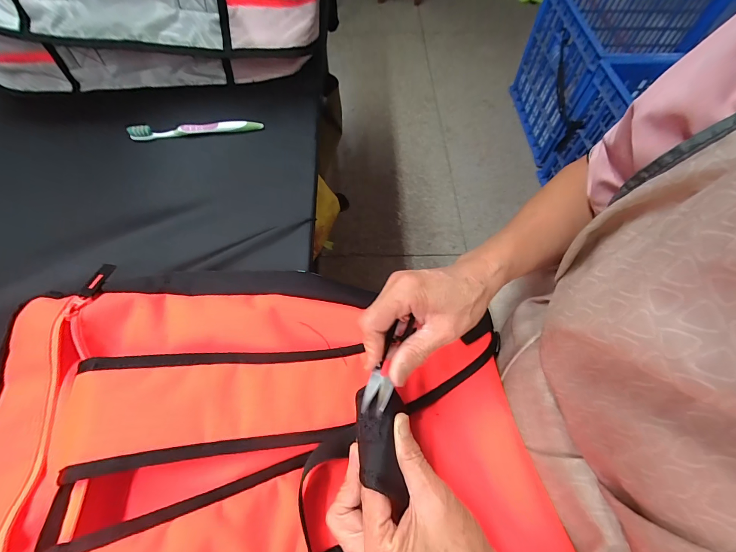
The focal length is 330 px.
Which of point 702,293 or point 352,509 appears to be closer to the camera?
point 702,293

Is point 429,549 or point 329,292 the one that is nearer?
point 429,549

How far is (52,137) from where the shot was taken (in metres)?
0.50

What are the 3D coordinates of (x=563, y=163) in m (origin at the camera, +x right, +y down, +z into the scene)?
(0.833, -0.480, 1.396)

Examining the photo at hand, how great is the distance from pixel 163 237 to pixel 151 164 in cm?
13.3

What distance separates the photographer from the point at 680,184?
191 mm

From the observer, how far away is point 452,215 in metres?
1.41

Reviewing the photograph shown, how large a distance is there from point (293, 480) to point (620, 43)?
230.8 centimetres

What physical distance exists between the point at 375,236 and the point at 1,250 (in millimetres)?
1043

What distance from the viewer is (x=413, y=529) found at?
21.4 cm

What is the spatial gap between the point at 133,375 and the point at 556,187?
429mm

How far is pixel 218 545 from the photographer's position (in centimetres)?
22.3

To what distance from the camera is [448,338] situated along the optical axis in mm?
256

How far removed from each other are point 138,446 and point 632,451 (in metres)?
0.32

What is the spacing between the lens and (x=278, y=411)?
0.908 feet

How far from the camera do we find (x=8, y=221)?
421 mm

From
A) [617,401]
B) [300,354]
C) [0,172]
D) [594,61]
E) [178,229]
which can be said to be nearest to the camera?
[617,401]

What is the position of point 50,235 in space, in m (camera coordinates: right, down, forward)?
(-0.388, -0.050, 0.400)

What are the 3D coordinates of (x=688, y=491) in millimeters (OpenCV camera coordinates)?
(153, 103, 156)

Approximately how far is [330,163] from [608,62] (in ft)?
3.30

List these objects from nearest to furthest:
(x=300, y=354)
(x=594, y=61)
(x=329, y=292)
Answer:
(x=300, y=354) → (x=329, y=292) → (x=594, y=61)

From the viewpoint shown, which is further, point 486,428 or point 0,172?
point 0,172

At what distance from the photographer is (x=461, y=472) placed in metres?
0.29
